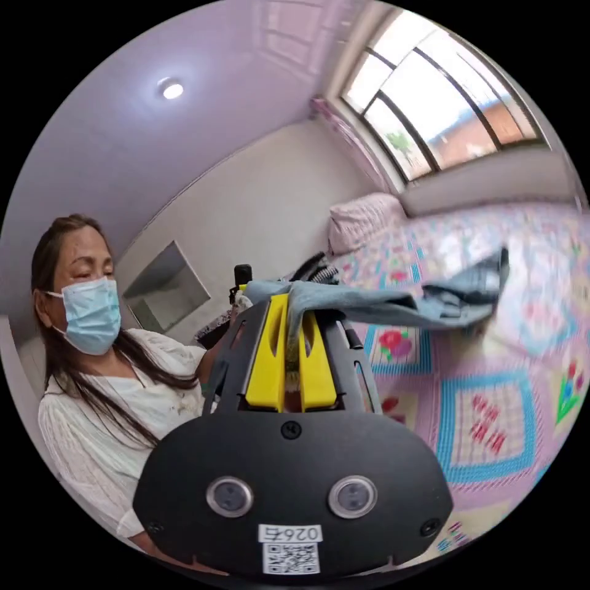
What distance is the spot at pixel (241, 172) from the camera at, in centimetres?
Roughly 178.6 centimetres.
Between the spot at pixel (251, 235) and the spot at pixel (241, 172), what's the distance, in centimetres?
About 84.4 centimetres.
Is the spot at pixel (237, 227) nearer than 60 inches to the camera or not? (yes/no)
No.
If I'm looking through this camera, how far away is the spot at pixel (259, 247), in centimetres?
I'd say 210.9 centimetres.
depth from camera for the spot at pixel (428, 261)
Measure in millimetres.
It's 853 millimetres away.
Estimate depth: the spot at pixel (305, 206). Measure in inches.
Maybe 78.9 inches.
